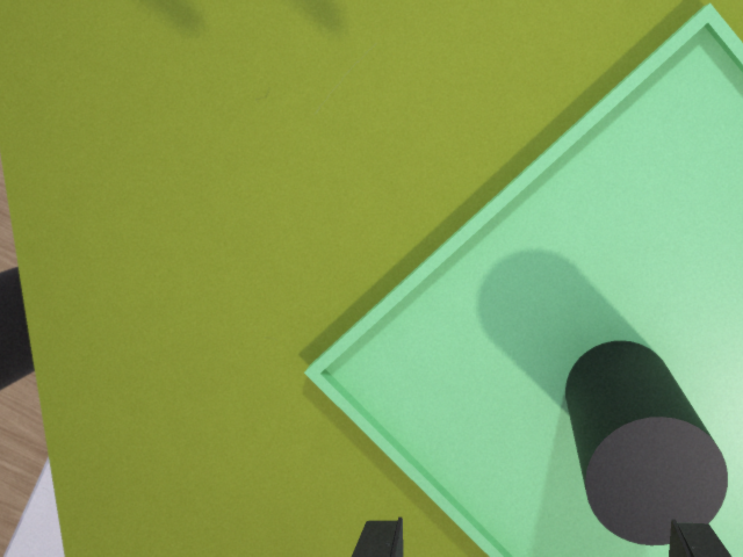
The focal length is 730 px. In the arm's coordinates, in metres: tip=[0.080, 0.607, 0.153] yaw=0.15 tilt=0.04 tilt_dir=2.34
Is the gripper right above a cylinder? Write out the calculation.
Cylinder: at (641, 445)
Going straight down, the gripper lands at: (516, 281)
Offset right in the picture ≈ 0.043 m
Offset up in the picture ≈ -0.039 m
Picture right, in the arm's axes = (cos(yaw), sin(yaw)) = (cos(0.15), sin(0.15)) = (0.989, 0.149)
Picture up, in the arm's axes = (-sin(yaw), cos(yaw)) = (-0.149, 0.989)
Move = offset right · picture right + offset up · picture up = 0.043 · (0.989, 0.149) + (-0.039) · (-0.149, 0.989) = (0.048, -0.032) m
Goal = tip + move = (0.080, 0.607) + (0.048, -0.032) = (0.128, 0.575) m
Length of the move = √(0.048² + (-0.032)²) = 0.058 m
Lined up (within 0.02 m)? 0.058 ≥ 0.02, so no
